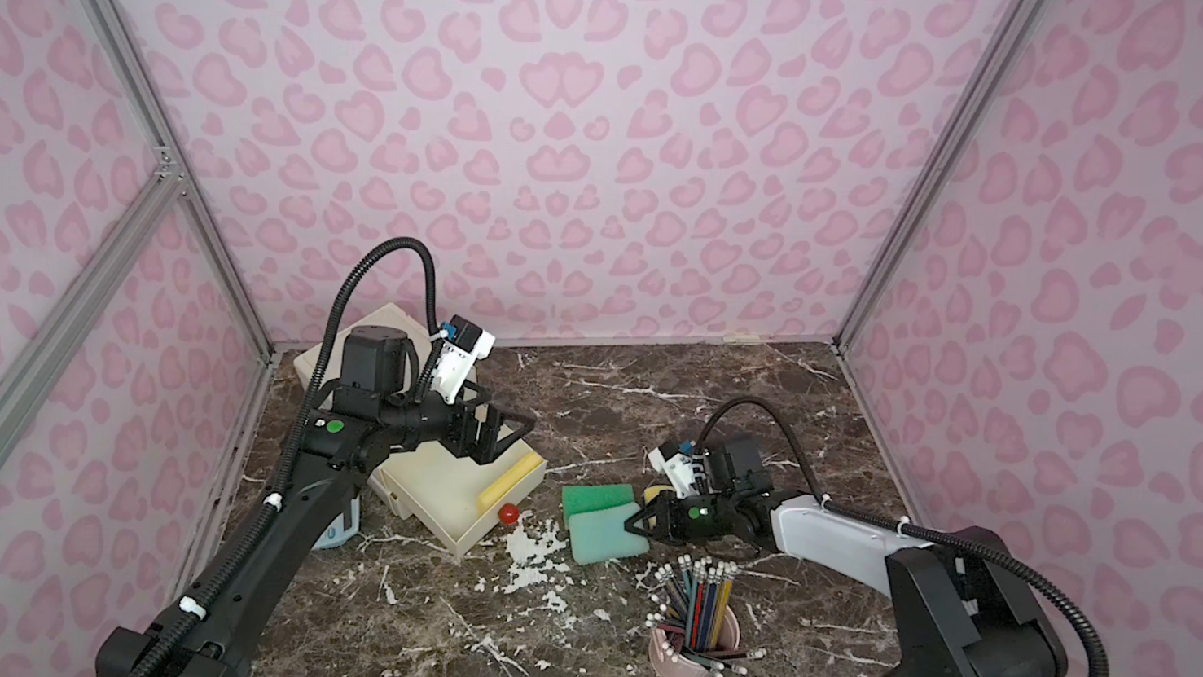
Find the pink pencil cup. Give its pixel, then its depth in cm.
(674, 673), 82.5 cm
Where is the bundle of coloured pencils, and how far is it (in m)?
(690, 600), 0.777 m
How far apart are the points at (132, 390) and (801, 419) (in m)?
1.10
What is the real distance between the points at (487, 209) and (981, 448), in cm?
86.9
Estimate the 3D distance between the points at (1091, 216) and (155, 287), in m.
1.28
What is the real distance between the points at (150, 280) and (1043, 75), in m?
1.28
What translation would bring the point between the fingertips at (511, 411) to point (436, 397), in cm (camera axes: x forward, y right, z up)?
-7.5, -8.2, 1.8
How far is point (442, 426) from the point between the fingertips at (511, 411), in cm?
11.4
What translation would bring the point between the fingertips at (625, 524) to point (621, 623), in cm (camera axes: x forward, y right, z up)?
-2.6, -1.1, -13.7
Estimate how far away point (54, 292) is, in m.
0.74
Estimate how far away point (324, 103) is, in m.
0.91
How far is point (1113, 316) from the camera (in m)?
0.72
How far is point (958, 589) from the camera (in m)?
0.51
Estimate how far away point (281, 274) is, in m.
1.15
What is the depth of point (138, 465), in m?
0.90
